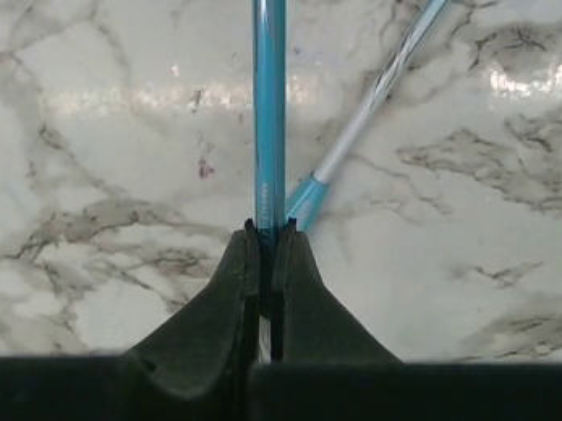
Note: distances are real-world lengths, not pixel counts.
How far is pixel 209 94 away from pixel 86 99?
5.3cm

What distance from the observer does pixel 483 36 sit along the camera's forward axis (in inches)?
8.62

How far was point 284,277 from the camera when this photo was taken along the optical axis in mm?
112

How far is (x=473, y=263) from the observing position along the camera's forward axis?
0.859 ft

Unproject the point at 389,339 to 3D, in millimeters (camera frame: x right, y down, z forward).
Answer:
(49, 57, 288)

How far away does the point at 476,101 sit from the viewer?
23.0cm

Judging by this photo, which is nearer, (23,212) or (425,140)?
(425,140)

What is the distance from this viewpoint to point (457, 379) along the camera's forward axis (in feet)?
0.11

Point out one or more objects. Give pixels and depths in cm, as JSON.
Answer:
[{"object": "racket", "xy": [268, 10], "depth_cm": 11.7}]

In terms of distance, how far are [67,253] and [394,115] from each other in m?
0.17

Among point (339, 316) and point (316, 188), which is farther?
point (316, 188)

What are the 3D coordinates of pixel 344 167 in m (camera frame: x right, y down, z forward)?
(0.025, -0.017, 0.253)

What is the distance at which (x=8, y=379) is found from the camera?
0.114 feet

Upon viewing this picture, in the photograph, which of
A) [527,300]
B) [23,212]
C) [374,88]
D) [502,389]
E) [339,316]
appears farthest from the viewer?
[23,212]

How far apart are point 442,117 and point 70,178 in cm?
16.1

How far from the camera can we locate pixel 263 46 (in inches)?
4.75

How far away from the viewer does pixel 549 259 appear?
0.834 ft
